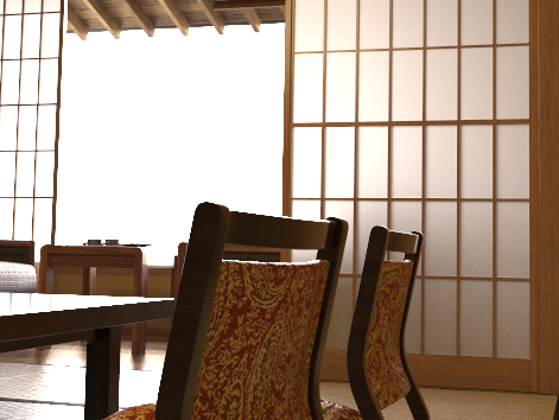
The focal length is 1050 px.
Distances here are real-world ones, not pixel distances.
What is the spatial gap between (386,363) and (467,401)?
5.08 ft

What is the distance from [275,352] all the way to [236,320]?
0.43ft

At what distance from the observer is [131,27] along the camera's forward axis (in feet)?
27.0

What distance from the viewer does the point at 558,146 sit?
3.90 m

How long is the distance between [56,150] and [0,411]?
3371 millimetres

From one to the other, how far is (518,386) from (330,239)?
8.41 feet

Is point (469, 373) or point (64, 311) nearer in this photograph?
point (64, 311)

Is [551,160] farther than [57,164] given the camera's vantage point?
No

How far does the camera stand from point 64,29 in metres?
6.39

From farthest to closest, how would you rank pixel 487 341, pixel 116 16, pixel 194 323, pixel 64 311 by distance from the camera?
pixel 116 16 > pixel 487 341 > pixel 64 311 > pixel 194 323

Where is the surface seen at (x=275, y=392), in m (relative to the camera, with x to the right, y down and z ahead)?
(-0.01, 0.24, 1.41)

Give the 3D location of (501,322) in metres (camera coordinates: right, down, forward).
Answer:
(1.43, 0.72, 6.87)

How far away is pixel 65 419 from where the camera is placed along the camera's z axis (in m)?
3.04

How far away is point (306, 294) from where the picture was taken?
1460 mm

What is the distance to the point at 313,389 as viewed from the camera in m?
1.60

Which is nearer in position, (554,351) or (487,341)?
(554,351)

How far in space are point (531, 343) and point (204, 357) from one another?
2.89 m

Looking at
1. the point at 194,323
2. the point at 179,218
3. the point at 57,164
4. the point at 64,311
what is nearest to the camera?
the point at 194,323

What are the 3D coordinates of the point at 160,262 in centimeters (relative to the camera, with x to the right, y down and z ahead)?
(-59, 26, 520)

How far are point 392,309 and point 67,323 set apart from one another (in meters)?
0.71

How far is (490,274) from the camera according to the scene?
22.7 ft

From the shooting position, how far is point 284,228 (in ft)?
4.35

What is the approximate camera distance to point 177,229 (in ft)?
41.5
